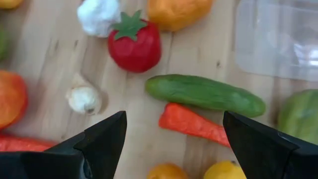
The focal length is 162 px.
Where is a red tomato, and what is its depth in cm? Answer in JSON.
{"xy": [135, 42], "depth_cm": 17.9}
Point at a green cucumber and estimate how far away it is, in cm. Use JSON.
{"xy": [204, 93], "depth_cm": 19.9}
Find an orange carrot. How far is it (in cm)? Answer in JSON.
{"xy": [193, 124], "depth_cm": 20.4}
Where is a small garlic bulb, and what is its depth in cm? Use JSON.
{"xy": [85, 97], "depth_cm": 19.2}
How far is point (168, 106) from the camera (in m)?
0.206
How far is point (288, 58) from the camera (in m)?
0.256
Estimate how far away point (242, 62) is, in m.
0.250
